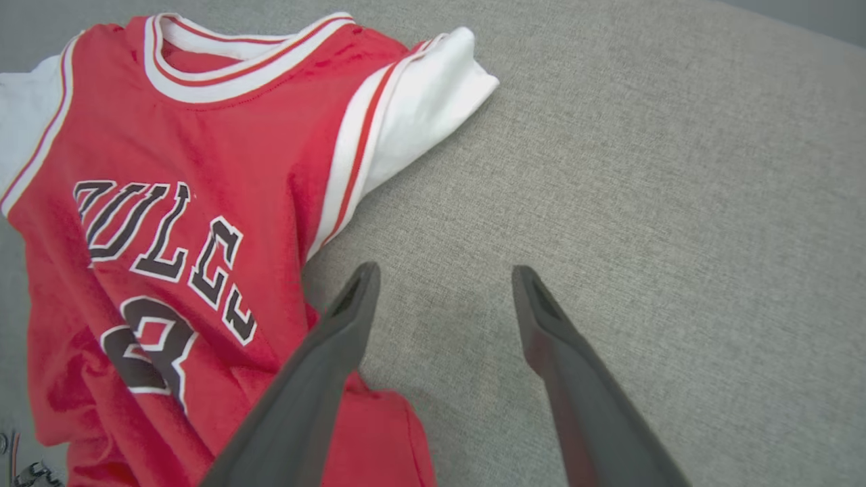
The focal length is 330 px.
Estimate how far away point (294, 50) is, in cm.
19.7
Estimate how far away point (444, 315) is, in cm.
16.8
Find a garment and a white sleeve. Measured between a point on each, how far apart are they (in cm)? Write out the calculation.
Garment: at (199, 143), depth ≈ 19.2 cm
White sleeve: at (419, 97), depth ≈ 15.8 cm
Gap across the image ≈ 13.1 cm
Depth gap = 19.2 − 15.8 = 3.4 cm
Straight-line distance = √(gap across the image² + depth gap²) = √(13.1² + 3.4²) = 13.5 cm
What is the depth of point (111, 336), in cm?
17.4
